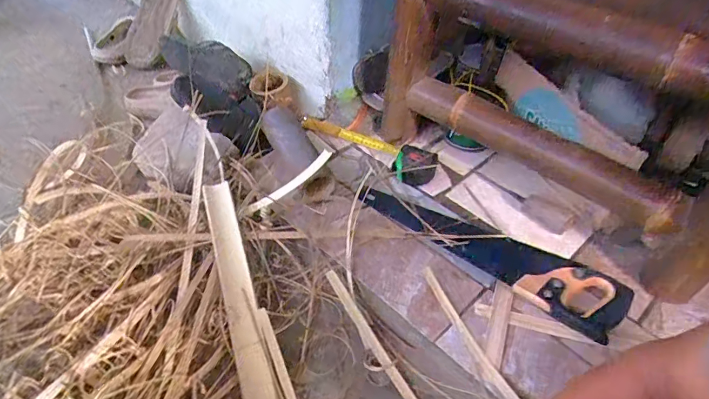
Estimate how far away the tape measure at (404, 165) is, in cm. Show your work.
Endpoints: (301, 123), (436, 168)
Actual span ≈ 29.5 cm
Apparent span = √((436 - 301)² + (168 - 123)²) = 142 px
Focal length ≈ 430 px
Depth = focal length × actual span / apparent span = 430 × 29.5 / 142 = 89.3 cm
